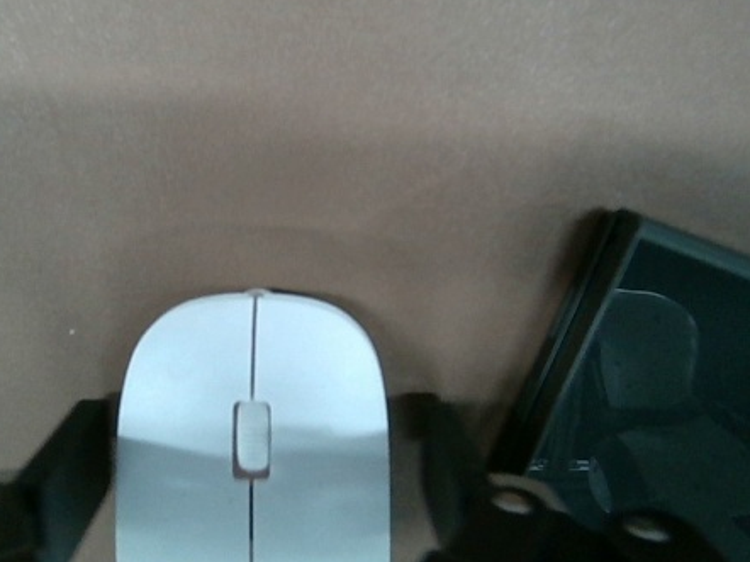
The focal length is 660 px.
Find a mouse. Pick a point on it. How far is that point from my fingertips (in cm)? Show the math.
Where the fingertips would meet: at (266, 454), depth ≈ 16.4 cm
Mouse: at (255, 500), depth ≈ 12.9 cm
Forward = object depth - fingertip depth = 12.9 - 16.4 = -3.5 cm
Right of the fingertips ≈ 0.0 cm
Down from the fingertips ≈ -0.4 cm
Straight-line distance = sqrt(forward^2 + right^2 + down^2) = sqrt((-3.5)^2 + 0.0^2 + (-0.4)^2) = 3.5 cm
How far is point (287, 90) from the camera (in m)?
0.139
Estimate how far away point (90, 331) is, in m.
0.148
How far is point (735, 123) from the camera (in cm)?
13.9
